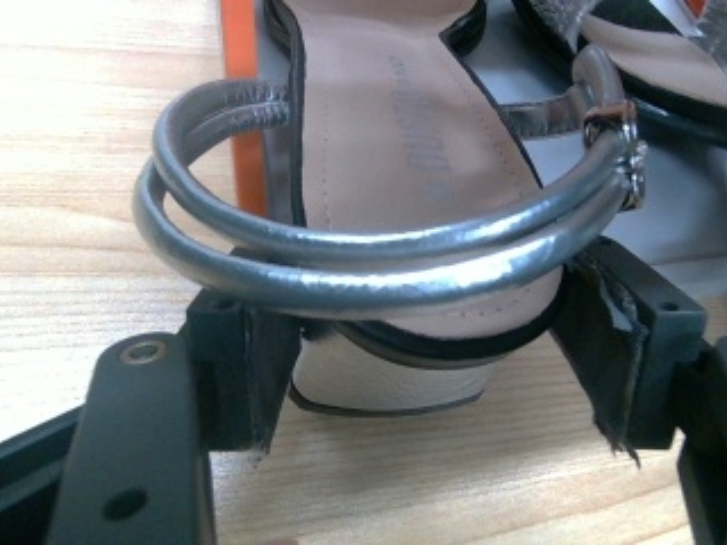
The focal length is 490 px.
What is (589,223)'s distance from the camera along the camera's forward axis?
0.251 feet

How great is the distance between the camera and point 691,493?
0.220 feet

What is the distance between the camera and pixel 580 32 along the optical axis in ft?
0.646

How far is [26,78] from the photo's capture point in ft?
0.538

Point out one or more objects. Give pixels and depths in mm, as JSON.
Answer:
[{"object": "small buckle", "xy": [623, 130], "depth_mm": 85}, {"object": "double silver ankle strap", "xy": [366, 257], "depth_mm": 68}]

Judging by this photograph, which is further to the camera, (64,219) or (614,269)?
(64,219)

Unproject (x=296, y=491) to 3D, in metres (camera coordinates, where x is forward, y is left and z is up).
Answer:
(0.122, 0.016, -0.054)

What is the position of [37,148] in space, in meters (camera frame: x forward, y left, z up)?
(0.153, 0.097, 0.037)

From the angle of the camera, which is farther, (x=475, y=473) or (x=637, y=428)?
(x=475, y=473)

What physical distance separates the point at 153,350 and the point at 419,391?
63 mm

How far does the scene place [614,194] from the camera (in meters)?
0.081

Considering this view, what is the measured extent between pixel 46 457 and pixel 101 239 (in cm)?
8.8

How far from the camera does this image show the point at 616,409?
0.258ft

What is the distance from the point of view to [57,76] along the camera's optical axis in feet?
0.548

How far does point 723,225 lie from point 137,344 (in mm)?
203

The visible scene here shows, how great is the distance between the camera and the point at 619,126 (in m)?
0.086

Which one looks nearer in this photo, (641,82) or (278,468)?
(278,468)

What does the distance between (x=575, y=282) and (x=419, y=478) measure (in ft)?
0.226
